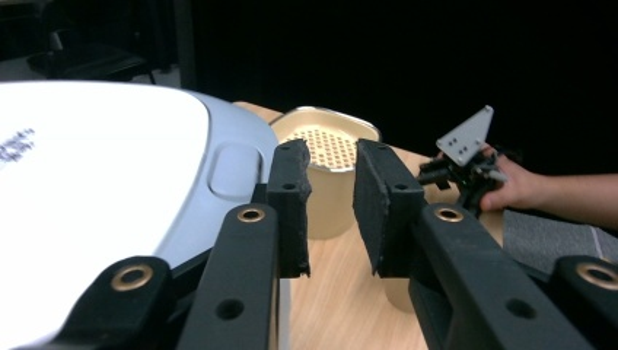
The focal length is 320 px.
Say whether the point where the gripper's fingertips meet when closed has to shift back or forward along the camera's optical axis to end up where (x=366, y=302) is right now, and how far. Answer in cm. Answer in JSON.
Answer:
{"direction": "forward", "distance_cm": 25.8}

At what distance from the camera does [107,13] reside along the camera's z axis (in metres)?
1.615

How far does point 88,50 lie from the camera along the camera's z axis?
167.0cm

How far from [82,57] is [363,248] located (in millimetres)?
1826

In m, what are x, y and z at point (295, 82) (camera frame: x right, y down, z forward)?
(-0.056, -0.369, 1.258)

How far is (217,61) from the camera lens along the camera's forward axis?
1.587 meters

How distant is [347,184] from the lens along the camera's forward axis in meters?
0.381

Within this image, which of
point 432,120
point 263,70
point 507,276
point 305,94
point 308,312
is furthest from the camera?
point 263,70

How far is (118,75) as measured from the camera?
1604mm

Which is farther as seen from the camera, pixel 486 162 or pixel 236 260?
pixel 486 162

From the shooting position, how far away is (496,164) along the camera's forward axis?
0.429 metres

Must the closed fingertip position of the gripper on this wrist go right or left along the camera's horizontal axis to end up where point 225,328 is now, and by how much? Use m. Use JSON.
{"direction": "left", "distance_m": 0.023}

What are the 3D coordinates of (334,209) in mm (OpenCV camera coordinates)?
(32, 44, 408)

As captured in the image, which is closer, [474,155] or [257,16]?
[474,155]

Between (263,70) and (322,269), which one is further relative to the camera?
(263,70)

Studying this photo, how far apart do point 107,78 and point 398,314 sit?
5.804ft

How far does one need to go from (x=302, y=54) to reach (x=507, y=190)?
924mm

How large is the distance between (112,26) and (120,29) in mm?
35

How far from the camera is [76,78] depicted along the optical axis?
149.4 centimetres

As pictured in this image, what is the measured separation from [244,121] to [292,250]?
0.112 m

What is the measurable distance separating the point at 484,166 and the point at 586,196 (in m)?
0.181

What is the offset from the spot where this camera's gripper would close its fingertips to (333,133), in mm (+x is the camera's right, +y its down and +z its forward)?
(25, -63, 350)

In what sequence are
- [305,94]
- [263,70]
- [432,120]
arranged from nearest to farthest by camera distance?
[432,120], [305,94], [263,70]

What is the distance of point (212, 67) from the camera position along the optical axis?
1584 mm

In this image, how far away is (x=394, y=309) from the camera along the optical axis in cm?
36.6

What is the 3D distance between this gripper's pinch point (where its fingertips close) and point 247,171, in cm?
4.9

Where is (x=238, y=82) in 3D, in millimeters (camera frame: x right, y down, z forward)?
(-344, -451, 1534)
